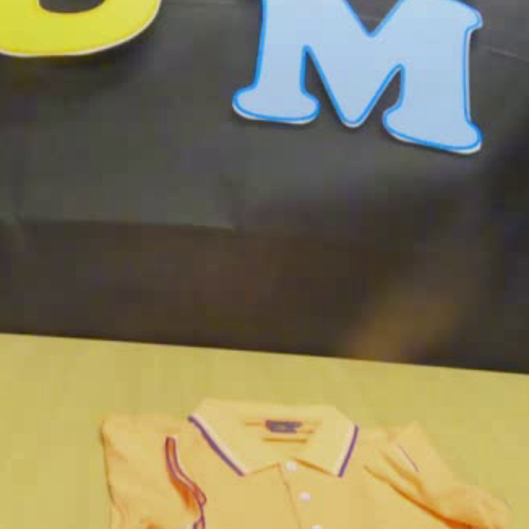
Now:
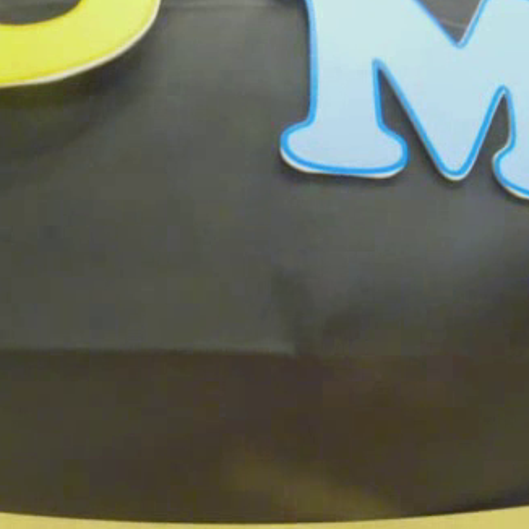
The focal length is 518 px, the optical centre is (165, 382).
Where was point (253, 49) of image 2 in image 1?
[224, 34]
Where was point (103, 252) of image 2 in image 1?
[114, 164]
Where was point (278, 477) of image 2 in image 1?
[221, 315]
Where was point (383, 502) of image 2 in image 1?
[296, 340]
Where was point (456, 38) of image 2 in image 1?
[371, 29]
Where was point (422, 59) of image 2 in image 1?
[341, 44]
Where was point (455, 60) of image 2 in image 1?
[366, 46]
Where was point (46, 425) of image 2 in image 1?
[69, 275]
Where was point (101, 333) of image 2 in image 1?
[110, 214]
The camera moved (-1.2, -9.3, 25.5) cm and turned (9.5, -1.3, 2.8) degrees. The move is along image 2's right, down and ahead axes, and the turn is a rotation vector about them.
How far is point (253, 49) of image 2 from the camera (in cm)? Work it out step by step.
Match in image 1: (224, 34)
Lens distortion: too large to triangulate
Estimated depth ≈ 37.5 cm
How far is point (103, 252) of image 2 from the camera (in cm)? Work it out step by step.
Match in image 1: (114, 164)
Lens distortion: too large to triangulate
Estimated depth ≈ 44.6 cm
